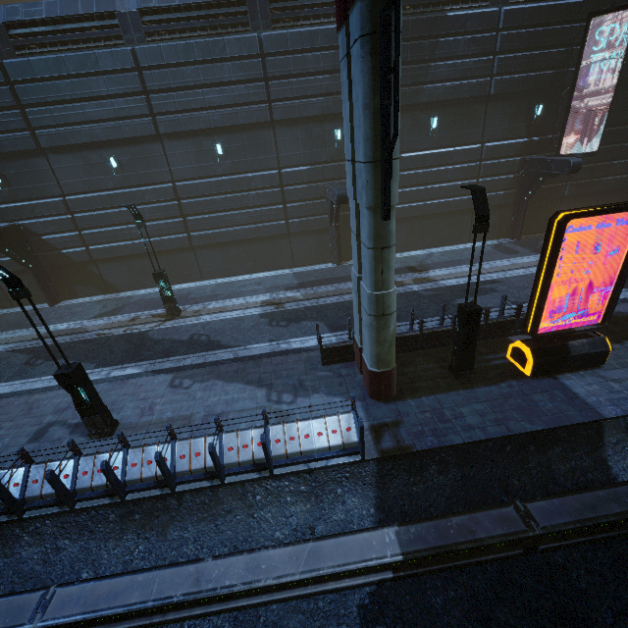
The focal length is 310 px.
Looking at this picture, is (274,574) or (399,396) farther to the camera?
(399,396)

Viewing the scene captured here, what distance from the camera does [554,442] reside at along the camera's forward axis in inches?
319

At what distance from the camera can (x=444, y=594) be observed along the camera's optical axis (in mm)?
6277

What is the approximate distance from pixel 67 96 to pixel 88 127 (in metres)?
1.40

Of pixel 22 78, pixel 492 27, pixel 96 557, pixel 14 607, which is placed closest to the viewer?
pixel 14 607

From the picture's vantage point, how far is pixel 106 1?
14500mm

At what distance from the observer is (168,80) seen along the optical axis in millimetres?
15422

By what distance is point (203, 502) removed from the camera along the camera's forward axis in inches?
303

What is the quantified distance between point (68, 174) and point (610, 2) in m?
29.5

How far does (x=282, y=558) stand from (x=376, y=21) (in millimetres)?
10237

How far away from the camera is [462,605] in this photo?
609 centimetres

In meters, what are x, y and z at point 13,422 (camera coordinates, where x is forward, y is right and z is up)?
(10.48, -10.03, -3.62)

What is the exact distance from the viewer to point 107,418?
9.37m

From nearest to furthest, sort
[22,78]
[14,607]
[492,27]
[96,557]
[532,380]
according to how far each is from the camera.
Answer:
[14,607] < [96,557] < [532,380] < [22,78] < [492,27]

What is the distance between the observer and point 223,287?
19.0 m

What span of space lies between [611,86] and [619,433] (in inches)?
820

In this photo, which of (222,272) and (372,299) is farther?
(222,272)

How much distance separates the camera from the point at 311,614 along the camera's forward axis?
622cm

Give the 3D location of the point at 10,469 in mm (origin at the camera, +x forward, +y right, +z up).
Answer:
(7867, -7609, -3897)

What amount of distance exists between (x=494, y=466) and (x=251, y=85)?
19.0 metres

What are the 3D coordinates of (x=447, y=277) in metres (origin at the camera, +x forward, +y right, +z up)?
(16.80, 7.16, 1.97)

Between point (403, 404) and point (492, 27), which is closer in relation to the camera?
point (403, 404)

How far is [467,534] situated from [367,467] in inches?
94.9
